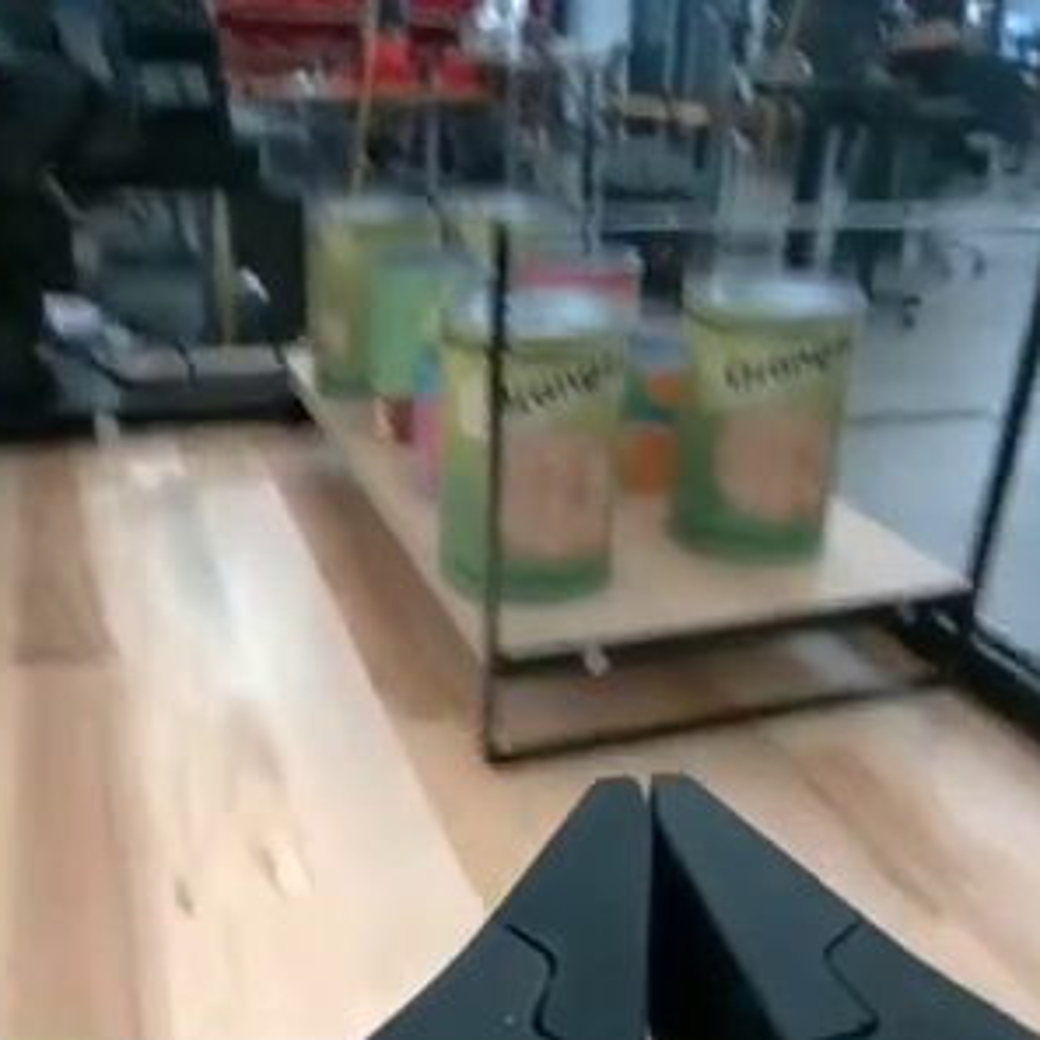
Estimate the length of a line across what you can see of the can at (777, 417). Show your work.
Real size ≈ 6.0 cm
Edge pixels: (685, 410), (842, 423)
Apparent size = √((842 - 685)² + (423 - 410)²) = 158 px
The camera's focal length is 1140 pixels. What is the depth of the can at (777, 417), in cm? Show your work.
Distance from the camera = focal length · real size / apparent size = 1140 · 6.0 / 158 = 43.3 cm
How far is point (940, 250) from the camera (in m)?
4.946
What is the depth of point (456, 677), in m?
0.455
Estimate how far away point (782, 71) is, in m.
4.416
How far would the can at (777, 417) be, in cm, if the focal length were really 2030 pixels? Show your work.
Distance from the camera = focal length · real size / apparent size = 2030 · 6.0 / 158 = 77.1 cm
